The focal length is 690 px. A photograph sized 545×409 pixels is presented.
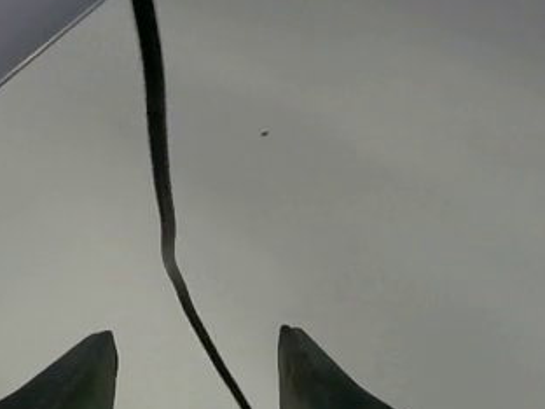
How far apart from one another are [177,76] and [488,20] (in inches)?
9.36

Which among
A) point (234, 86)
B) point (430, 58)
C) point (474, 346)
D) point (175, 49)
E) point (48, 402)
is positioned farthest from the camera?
point (175, 49)

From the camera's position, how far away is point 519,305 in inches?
14.35

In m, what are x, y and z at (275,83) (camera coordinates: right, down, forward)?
(0.001, -0.090, 0.527)

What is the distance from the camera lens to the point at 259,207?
0.46m

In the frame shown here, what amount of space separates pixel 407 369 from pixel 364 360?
0.02 meters

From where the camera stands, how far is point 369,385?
357 millimetres

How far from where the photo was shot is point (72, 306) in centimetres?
44.4

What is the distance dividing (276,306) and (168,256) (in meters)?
0.08

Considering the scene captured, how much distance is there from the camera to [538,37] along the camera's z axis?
1.583ft

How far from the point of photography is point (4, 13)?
680 millimetres

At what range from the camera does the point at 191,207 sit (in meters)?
0.47

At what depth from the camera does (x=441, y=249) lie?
0.40 m

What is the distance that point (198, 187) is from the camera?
1.576 feet

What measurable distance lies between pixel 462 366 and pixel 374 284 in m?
0.07

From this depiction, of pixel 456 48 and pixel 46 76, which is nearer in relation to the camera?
pixel 456 48

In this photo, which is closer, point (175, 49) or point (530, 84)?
point (530, 84)

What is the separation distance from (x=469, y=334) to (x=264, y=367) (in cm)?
11.0

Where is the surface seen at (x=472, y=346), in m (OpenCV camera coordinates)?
(0.102, 0.073, 0.356)

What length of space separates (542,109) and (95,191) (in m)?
0.31

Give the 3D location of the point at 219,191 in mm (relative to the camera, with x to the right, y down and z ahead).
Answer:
(-37, -8, 474)

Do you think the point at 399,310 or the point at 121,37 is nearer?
the point at 399,310

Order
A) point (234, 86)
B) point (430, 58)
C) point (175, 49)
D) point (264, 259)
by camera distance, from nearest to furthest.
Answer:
point (264, 259), point (430, 58), point (234, 86), point (175, 49)
